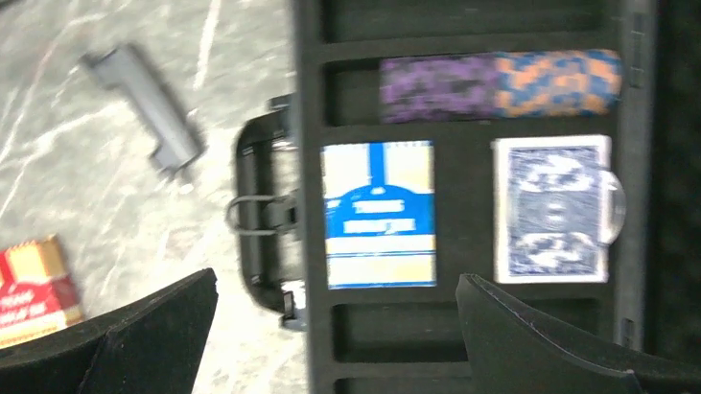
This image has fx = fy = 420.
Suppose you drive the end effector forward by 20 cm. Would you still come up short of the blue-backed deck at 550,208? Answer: No.
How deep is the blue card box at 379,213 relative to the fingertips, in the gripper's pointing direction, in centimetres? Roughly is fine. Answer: Approx. 9 cm.
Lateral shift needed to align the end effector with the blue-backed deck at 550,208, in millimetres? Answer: Right 128 mm.
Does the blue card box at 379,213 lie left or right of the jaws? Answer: Right.
